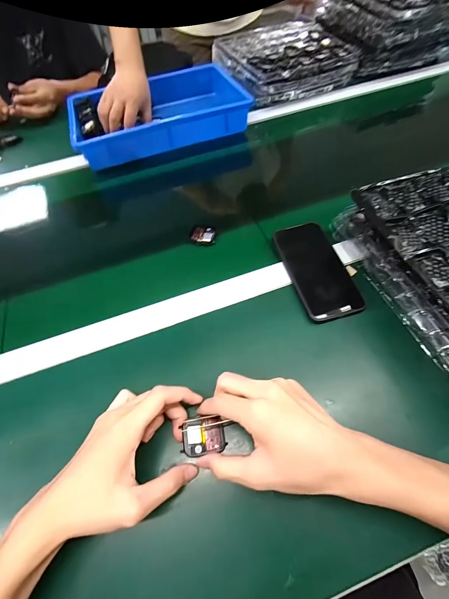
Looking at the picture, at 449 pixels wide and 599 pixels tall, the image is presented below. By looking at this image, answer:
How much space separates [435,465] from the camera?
0.24 meters

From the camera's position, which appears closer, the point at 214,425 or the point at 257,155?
the point at 214,425

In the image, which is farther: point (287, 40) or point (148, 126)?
point (287, 40)

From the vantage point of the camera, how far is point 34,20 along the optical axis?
73.1cm

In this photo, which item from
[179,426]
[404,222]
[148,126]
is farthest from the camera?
[148,126]

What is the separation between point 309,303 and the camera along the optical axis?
0.37 meters

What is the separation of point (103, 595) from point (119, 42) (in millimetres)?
837

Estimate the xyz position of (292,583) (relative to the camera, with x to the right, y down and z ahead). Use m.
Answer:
(0.058, 0.244, 0.237)

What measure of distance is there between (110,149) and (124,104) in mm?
93

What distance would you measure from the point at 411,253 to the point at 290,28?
2.818 feet

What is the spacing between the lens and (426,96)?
81.6 centimetres

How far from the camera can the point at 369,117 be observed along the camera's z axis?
856 millimetres

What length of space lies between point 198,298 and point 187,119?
419 millimetres

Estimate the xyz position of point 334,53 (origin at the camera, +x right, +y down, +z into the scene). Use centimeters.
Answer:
(25.8, -57.7, 64.8)

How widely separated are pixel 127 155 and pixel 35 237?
1.12 meters

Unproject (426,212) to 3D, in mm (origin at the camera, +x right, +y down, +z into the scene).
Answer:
(261, -112, 356)

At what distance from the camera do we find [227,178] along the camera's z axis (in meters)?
1.14

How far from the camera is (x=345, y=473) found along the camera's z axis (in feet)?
0.76

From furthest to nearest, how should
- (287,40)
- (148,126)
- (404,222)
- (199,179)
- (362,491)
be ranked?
(199,179)
(287,40)
(148,126)
(404,222)
(362,491)

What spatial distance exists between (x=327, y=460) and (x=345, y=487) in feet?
0.08

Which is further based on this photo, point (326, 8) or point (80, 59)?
point (80, 59)

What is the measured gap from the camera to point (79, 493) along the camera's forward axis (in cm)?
23.7

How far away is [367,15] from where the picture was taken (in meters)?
0.66
